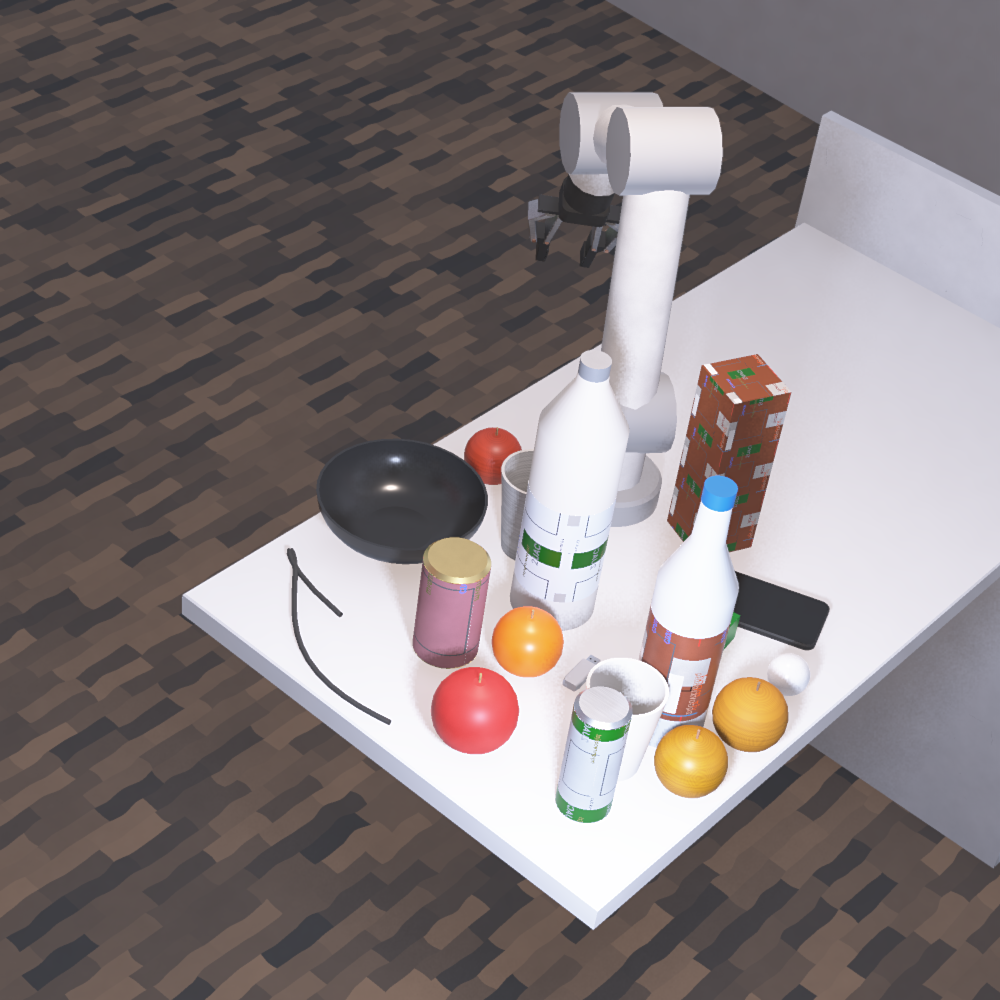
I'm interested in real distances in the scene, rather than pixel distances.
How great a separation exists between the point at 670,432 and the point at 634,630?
0.713ft

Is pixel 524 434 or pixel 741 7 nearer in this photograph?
pixel 524 434

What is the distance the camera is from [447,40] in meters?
4.814

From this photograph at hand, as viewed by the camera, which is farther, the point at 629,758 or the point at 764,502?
the point at 764,502

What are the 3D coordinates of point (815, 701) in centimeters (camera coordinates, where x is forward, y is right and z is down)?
(213.1, 31.5, 20.1)

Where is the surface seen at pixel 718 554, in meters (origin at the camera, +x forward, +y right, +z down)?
(1.924, 0.197, 0.049)

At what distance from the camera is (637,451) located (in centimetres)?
225.8

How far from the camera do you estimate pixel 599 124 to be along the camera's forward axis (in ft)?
7.214

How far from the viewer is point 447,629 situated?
2064 millimetres

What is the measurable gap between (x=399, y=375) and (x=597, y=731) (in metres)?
2.014

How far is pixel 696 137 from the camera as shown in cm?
205.6

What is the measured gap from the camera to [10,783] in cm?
300.4

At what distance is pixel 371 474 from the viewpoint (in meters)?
2.285

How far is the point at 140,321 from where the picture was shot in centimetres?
386.9

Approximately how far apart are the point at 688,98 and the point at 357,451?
8.762 ft

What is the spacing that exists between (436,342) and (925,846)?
4.446ft

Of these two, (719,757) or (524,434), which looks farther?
(524,434)
